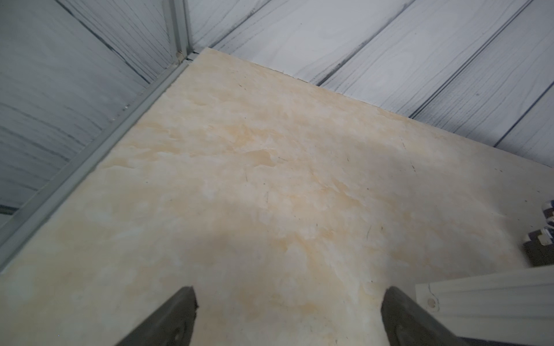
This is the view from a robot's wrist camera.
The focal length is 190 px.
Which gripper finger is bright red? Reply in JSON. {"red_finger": null, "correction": "Neither gripper finger is red; both are dark."}
What's the distance from my viewpoint to pixel (x=361, y=122)? 362 millimetres
Pixel (x=253, y=96) or the beige marbled table @ (x=269, y=167): which one is nearer the camera? The beige marbled table @ (x=269, y=167)
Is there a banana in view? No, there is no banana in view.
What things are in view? A beige marbled surface, grey-white wood-look panels, a grey metal frame, two dark gripper tips, a whitish object at the lower right, and part of a black-and-white checkered item.
